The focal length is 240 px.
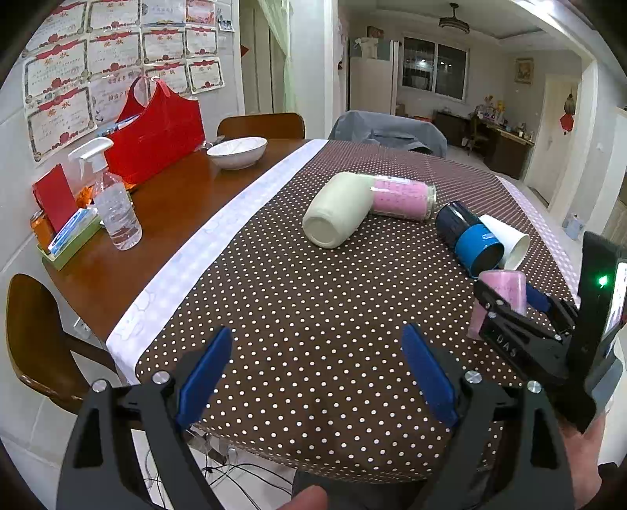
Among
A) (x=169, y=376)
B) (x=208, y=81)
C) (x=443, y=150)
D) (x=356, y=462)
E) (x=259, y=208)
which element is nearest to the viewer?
(x=169, y=376)

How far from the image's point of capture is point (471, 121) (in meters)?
3.18

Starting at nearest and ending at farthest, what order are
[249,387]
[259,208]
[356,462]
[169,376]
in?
[169,376], [356,462], [249,387], [259,208]

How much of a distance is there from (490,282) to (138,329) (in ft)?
1.30

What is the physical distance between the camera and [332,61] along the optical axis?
1.68 metres

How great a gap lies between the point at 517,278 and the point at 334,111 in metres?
2.45

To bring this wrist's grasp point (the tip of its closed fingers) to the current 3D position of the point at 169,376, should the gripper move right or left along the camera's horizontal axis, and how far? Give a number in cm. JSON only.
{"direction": "left", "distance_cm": 5.2}

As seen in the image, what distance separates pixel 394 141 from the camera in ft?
2.90

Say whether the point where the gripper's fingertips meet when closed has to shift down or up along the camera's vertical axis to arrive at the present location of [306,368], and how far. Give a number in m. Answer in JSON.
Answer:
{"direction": "down", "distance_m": 0.062}

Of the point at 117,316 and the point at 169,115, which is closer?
the point at 117,316

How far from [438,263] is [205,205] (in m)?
0.43

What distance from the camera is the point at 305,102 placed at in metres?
1.99

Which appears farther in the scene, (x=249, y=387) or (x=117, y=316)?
(x=117, y=316)

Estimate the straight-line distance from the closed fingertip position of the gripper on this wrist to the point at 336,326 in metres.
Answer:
0.12

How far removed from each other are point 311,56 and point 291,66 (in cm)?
21.8

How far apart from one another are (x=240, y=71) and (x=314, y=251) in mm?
1537

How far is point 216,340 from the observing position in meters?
0.10

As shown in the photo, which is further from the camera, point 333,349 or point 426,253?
point 426,253

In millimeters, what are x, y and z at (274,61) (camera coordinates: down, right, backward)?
(-1900, -383, -1663)

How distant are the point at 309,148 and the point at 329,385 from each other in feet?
2.22

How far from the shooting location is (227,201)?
0.45m

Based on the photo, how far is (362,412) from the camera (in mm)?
173

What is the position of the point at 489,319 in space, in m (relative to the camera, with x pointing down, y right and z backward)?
(0.040, 0.124, -0.136)

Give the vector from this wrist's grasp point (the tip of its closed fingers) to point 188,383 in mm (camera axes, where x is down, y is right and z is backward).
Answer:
(7, -44, 63)

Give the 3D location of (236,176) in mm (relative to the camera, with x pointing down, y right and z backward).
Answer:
(-212, -195, -545)

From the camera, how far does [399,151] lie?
70.0 cm

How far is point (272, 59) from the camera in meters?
1.65
